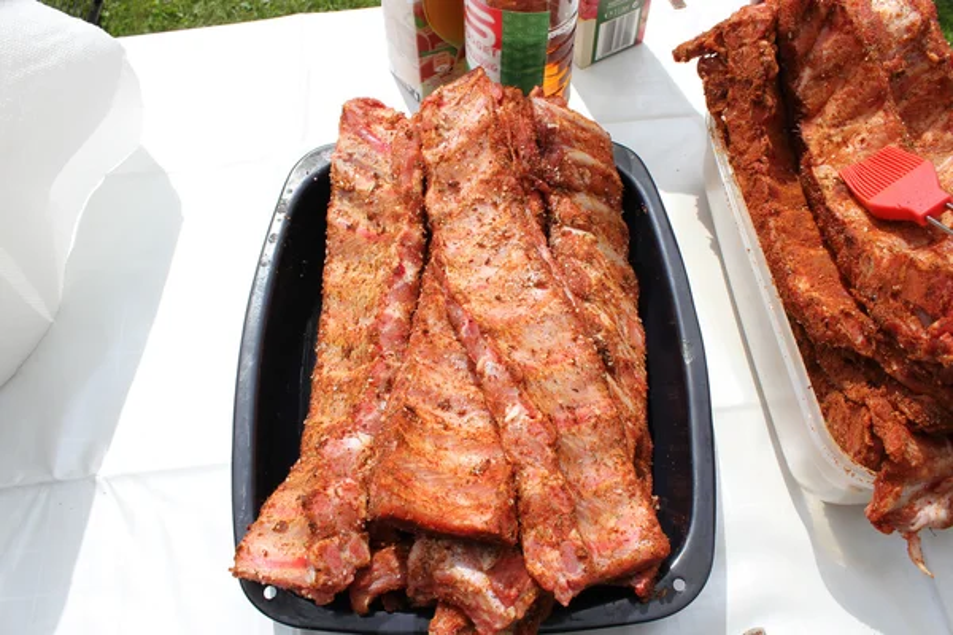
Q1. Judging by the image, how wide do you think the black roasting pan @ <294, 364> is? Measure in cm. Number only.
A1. 31.5

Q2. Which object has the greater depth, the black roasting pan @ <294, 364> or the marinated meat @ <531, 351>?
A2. black roasting pan

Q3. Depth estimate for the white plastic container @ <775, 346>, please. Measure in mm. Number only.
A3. 610

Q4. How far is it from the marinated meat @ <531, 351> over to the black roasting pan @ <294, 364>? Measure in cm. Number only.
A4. 18.8

